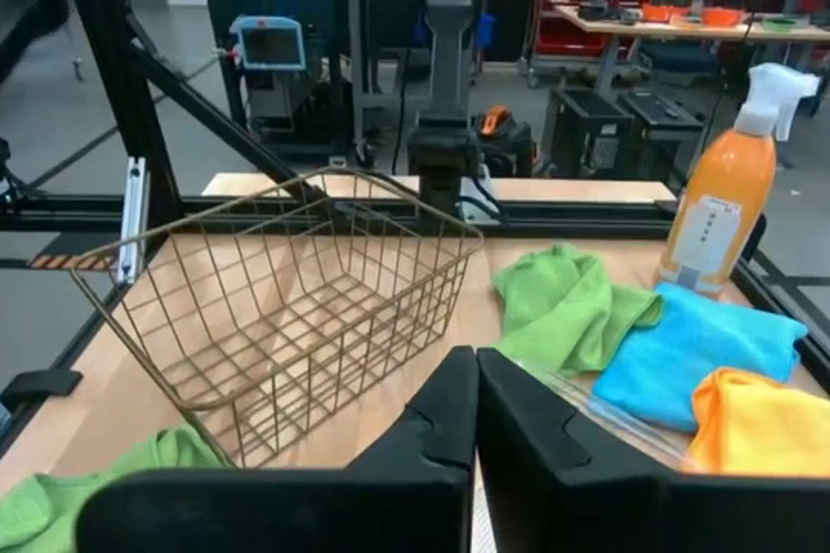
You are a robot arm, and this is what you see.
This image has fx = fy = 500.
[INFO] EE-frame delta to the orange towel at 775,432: 9.4 inches right, 6.9 inches down and 7.9 inches forward
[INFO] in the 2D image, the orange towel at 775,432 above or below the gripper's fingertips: below
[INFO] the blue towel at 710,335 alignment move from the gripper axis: 9.7 inches right and 6.1 inches down
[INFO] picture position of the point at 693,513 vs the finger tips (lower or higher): lower
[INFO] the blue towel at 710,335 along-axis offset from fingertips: 12.4 inches
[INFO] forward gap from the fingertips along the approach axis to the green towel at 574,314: 13.5 inches
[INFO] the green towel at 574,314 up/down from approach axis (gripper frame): 5.7 inches down
